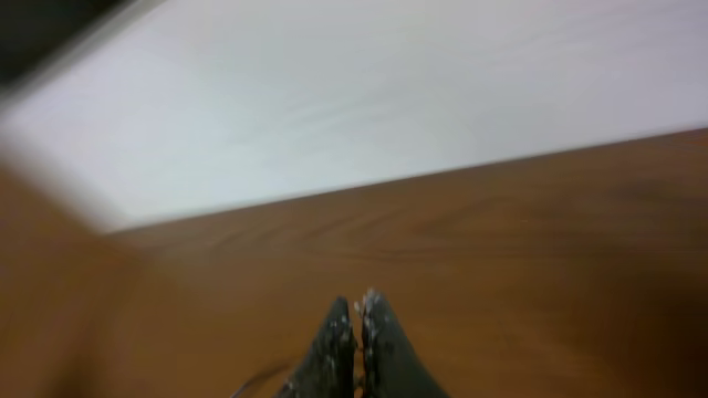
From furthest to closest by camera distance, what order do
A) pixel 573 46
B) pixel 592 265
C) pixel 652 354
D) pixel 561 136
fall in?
pixel 561 136 > pixel 573 46 > pixel 592 265 > pixel 652 354

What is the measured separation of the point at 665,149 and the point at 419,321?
31.7 cm

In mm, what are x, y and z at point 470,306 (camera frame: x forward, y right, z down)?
(358, 120, 109)

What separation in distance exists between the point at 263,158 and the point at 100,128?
13.79 inches

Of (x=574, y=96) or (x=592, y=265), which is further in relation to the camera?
(x=574, y=96)

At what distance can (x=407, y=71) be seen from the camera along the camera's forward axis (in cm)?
43.7

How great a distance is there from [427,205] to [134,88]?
50.8 cm

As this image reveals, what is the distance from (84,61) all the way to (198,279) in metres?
0.401

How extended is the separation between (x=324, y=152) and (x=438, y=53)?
233mm

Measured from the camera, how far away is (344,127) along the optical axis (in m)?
0.525

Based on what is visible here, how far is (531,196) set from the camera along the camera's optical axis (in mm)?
416

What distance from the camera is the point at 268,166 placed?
633 mm

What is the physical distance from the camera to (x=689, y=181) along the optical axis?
341 mm

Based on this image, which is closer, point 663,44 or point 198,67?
point 663,44

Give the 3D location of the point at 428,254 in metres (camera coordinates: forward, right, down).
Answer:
(0.426, 0.092, 0.068)

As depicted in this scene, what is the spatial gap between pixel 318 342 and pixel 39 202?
1061 mm

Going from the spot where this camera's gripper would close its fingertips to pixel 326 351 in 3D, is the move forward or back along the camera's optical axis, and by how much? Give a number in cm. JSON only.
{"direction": "back", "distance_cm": 2.5}

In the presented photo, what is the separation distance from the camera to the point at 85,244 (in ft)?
2.983

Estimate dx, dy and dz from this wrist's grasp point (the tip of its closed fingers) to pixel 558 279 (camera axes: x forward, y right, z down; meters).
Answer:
(0.241, 0.196, 0.042)

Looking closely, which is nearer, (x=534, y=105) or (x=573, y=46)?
(x=573, y=46)

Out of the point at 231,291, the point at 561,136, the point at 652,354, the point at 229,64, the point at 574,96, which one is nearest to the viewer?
the point at 652,354

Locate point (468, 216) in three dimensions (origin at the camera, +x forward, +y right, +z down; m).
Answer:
(0.439, 0.144, 0.023)

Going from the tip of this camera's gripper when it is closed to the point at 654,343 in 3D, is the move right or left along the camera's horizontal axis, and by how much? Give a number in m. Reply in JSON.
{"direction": "right", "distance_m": 0.231}

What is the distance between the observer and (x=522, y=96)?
1.373 feet

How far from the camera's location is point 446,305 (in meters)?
0.371

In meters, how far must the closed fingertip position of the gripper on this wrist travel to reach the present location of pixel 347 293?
0.359

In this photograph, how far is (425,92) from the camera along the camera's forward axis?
449 mm
